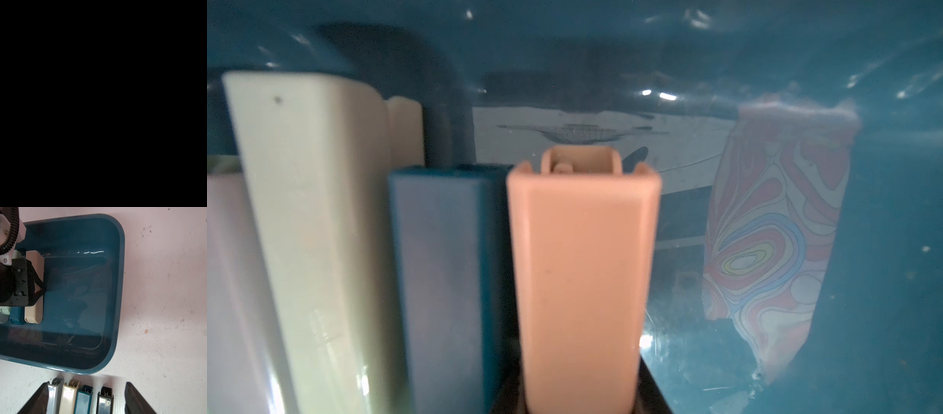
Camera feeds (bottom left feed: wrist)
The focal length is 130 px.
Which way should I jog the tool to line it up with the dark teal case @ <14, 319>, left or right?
left
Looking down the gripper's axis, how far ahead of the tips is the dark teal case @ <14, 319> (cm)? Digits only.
18.1
